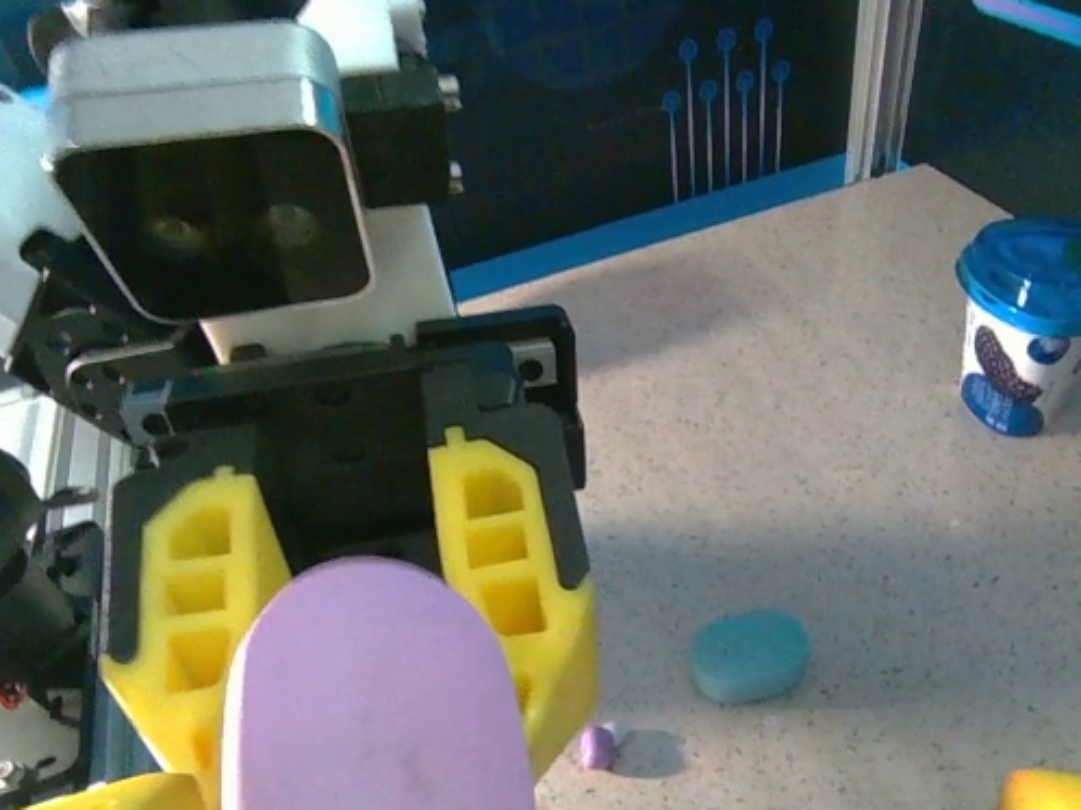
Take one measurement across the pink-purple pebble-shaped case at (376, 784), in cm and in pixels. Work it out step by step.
Actual size ≈ 3.9 cm
Edges: (222, 796), (531, 774)
Size in the image = √((531 − 222)² + (796 − 774)²) = 310 px
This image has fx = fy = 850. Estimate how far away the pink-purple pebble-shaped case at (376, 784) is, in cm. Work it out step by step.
Depth = focal length × actual size ÷ size in the image = 850 × 3.9 ÷ 310 = 10.7 cm
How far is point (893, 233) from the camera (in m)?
0.72
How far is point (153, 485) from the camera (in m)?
0.16
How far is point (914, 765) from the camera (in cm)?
39.5
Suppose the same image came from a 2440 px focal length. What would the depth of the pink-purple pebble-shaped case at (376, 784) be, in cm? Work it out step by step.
Depth = focal length × actual size ÷ size in the image = 2440 × 3.9 ÷ 310 = 30.7 cm
